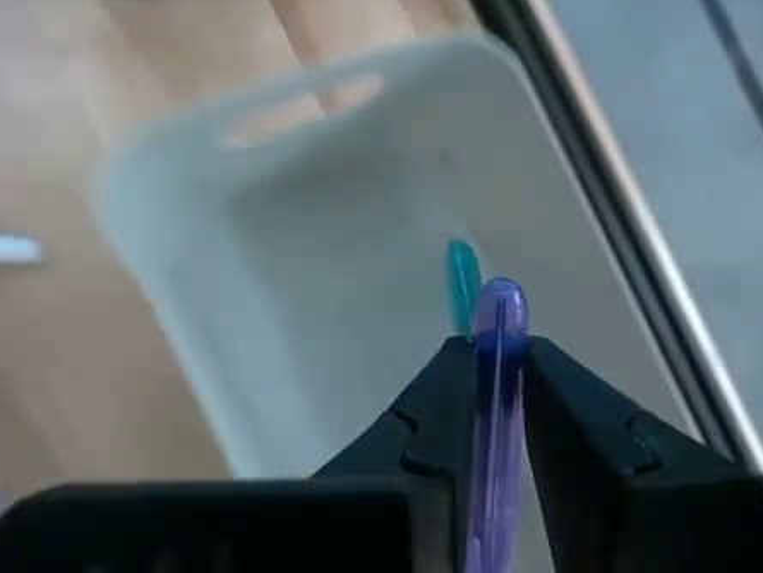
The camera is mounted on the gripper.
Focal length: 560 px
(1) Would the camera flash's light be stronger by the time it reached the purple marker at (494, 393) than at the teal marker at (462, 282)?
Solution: yes
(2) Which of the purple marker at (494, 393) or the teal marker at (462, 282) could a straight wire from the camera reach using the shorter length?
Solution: the purple marker
